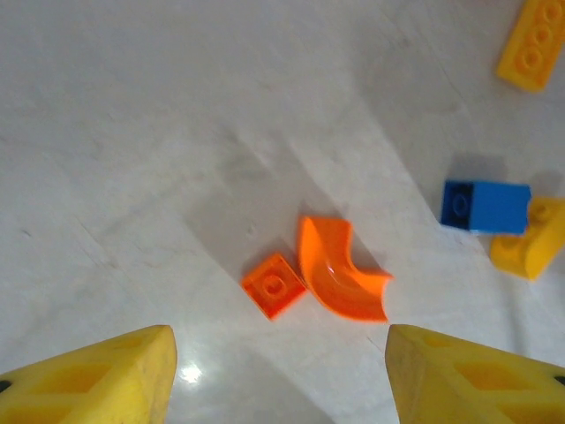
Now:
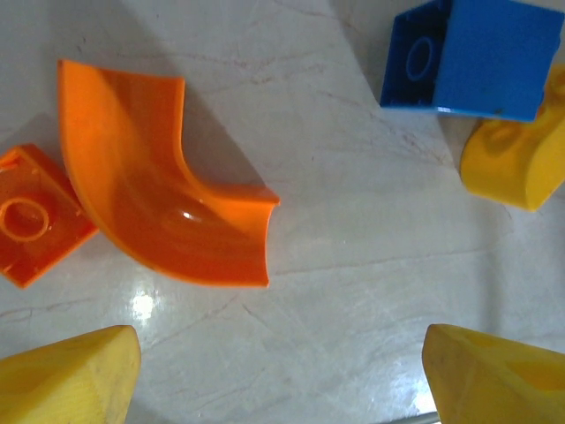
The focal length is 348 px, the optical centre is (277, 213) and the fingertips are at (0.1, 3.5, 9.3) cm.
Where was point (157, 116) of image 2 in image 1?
[339, 238]
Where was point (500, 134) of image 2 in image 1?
[509, 239]
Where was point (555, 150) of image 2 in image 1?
[538, 248]
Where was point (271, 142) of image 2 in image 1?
[383, 246]
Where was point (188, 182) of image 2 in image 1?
[351, 268]
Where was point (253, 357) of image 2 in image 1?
[372, 370]
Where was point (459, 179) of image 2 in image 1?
[490, 262]
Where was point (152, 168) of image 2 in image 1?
[334, 261]
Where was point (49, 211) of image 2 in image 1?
[286, 282]
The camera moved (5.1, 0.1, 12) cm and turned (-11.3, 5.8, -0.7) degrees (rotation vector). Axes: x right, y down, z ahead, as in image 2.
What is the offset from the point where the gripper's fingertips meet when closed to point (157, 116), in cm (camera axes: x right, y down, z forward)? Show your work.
Same point in image 1: (339, 238)
Lens distortion: small
With the camera's turn undone = (339, 238) rotated by (11.3, -5.8, 0.7) degrees = (303, 170)
Disparity in x = 303 − 157 = 146 px
Pixels from centre = 303 − 277 = 26 px
Depth = (focal length × move right − pixels from centre × move ahead) / disparity = (348 × 5.1 − 26 × 12) / 146 = (1774.8 − 312) / 146 = 1462.8 / 146 = 10.0 cm
Right of the camera = (x − centre x) × depth / focal length = (157 − 277) × 10.0 / 348 = -3.4 cm
Down from the camera = (y − centre y) × depth / focal length = (116 − 213) × 10.0 / 348 = -2.8 cm
Offset = (right, down, depth) − fingertips = (-3.4, -2.8, 10.0) − (0.1, 3.5, 9.3) = (-3.5, -6.3, 0.7) cm
Between the fingers? no
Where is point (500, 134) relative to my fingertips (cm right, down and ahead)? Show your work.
Same point in image 1: (509, 239)
Lens distortion: small
With the camera's turn undone = (509, 239) rotated by (11.3, -5.8, 0.7) degrees = (462, 173)
Disparity in y = 173 − 134 = 39 px
Pixels from centre = 173 − 213 = -40 px
Depth = (focal length × move down − pixels from centre × move ahead) / disparity = (348 × 0.1 − (-40) × 12) / 39 = (34.8 − (-480)) / 39 = 514.8 / 39 = 13.2 cm
Right of the camera = (x − centre x) × depth / focal length = (500 − 277) × 13.2 / 348 = 8.5 cm
Down from the camera = (y − centre y) × depth / focal length = (134 − 213) × 13.2 / 348 = -3.0 cm
Offset = (right, down, depth) − fingertips = (8.5, -3.0, 13.2) − (0.1, 3.5, 9.3) = (8.4, -6.5, 3.9) cm
Between the fingers? no
